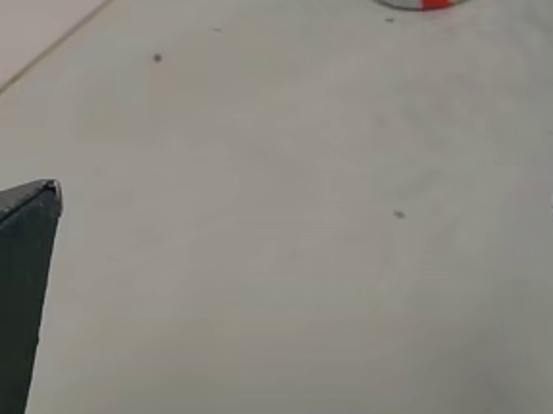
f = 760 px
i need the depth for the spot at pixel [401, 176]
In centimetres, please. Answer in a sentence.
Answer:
The camera is 20.6 centimetres from the spot at pixel [401, 176].
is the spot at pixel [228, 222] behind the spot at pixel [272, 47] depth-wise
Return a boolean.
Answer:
false
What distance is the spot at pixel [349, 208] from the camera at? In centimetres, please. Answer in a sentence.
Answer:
I'd say 20.2 centimetres.
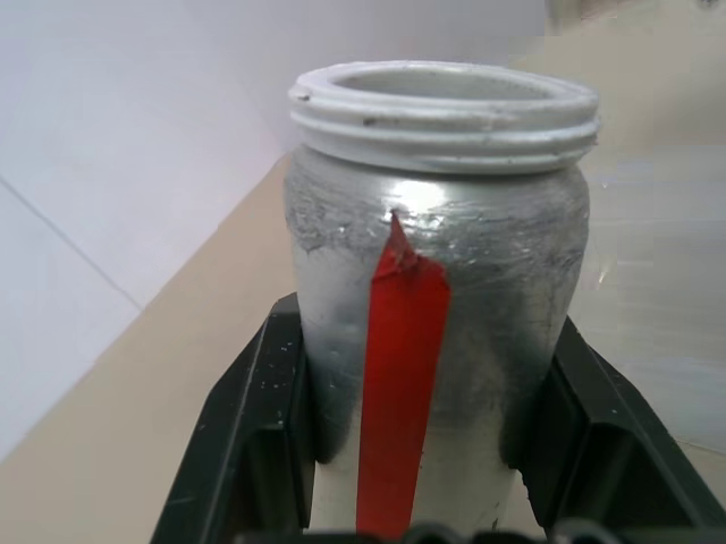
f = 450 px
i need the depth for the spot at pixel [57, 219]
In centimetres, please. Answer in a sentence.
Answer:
The camera is 45.9 centimetres from the spot at pixel [57, 219].
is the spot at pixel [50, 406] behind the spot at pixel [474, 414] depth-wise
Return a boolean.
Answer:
true
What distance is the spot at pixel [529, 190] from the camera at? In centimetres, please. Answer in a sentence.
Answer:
I'd say 5.4 centimetres.
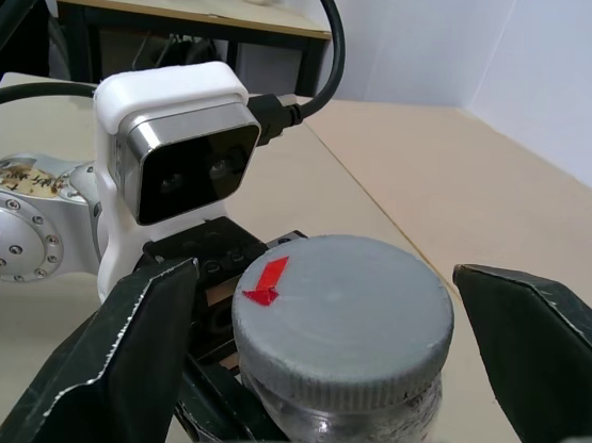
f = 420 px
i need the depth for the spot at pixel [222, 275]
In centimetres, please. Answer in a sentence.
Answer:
The camera is 14.3 centimetres from the spot at pixel [222, 275].
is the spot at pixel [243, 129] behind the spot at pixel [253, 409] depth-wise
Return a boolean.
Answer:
true
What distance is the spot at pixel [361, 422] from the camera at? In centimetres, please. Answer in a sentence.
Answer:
I'd say 7.7 centimetres.
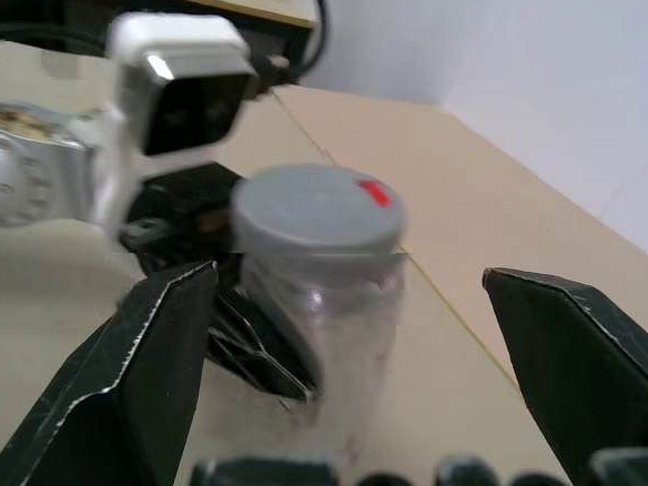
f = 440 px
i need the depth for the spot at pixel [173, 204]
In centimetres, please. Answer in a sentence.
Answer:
The camera is 16.4 centimetres from the spot at pixel [173, 204].
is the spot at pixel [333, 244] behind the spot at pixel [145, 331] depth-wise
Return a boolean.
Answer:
true
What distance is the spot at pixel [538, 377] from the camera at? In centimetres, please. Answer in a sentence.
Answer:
I'd say 8.3 centimetres.
